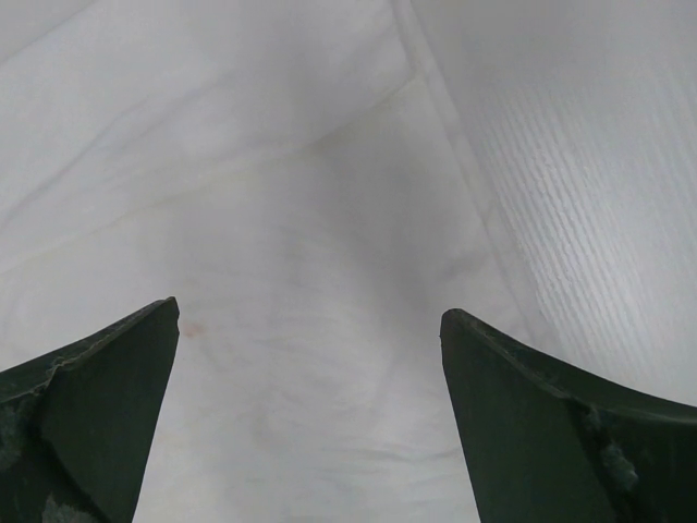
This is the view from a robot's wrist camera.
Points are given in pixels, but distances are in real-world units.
How distant is pixel (93,344) from pixel (145,413)?
0.029 meters

How distant is pixel (571,111) from pixel (569,493)?
0.180 meters

How distant is pixel (24,355) from pixel (459,162)?
0.292 meters

Give me the range from the camera to pixel (569,493).
0.077 meters

Could you check if pixel (93,344) is closer to the camera than 0.05 meters?
nope

What distance is pixel (41,223) from the camera at?
0.272 meters

